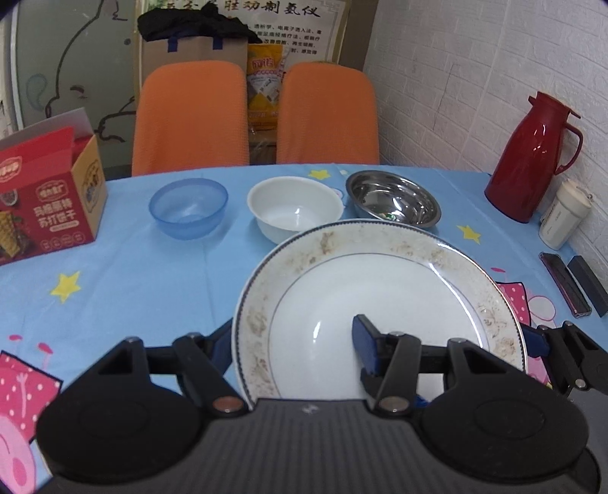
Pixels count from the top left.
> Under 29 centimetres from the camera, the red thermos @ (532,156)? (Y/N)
N
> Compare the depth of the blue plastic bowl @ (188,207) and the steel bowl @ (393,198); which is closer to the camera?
The blue plastic bowl
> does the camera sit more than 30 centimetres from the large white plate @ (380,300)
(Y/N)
N
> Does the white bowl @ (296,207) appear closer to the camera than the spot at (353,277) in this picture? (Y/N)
N
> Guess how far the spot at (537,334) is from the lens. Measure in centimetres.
About 13.6 centimetres
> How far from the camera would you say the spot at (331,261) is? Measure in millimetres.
About 187 millimetres
